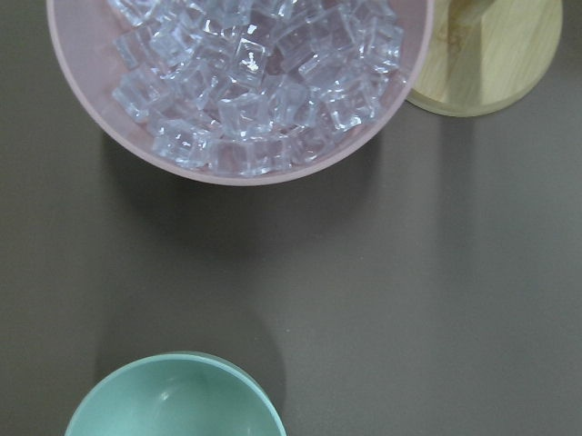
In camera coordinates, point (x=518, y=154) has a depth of 32 cm.
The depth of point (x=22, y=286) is 30 cm.
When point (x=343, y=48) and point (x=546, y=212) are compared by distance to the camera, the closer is point (x=343, y=48).
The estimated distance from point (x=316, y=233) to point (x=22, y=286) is 22 cm.
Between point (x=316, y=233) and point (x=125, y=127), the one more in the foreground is point (x=125, y=127).
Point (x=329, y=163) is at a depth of 21 cm.
